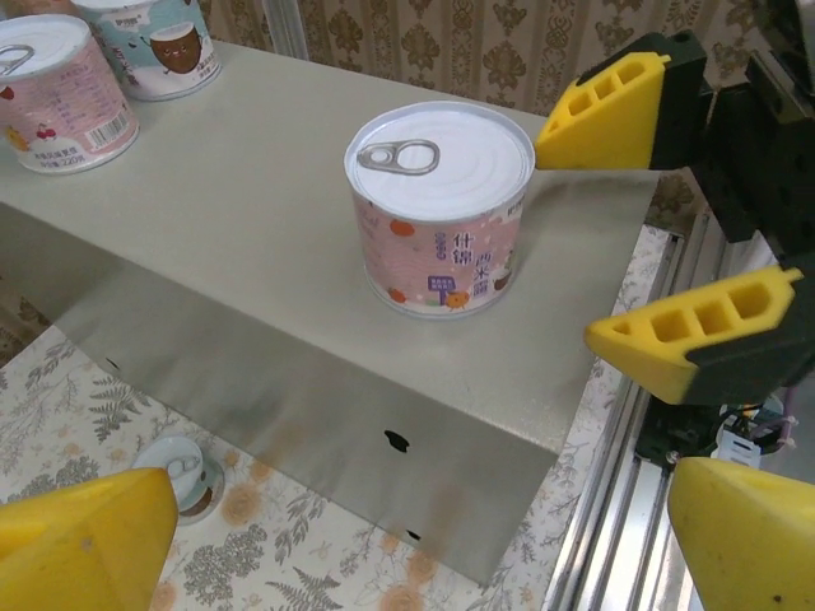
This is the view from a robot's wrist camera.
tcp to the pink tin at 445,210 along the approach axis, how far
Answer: I'd say 10.8cm.
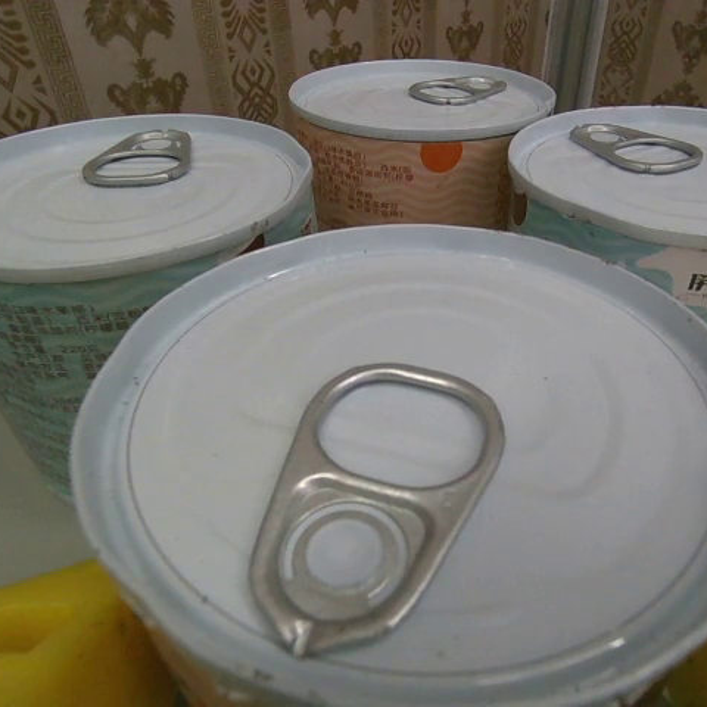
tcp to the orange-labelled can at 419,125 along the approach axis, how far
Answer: I'd say 8.4cm.
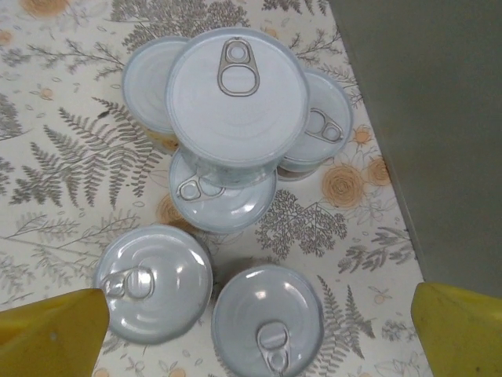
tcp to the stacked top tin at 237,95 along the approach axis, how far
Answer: I'd say 9.0cm.
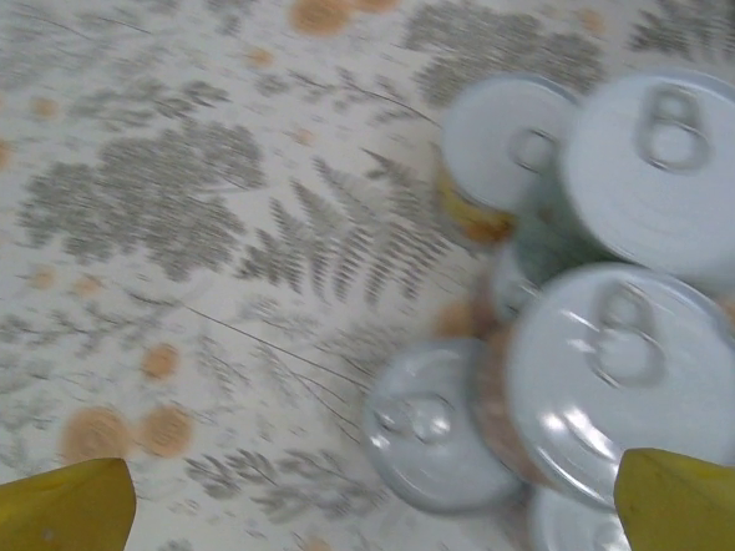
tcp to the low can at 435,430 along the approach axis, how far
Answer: I'd say 9.0cm.
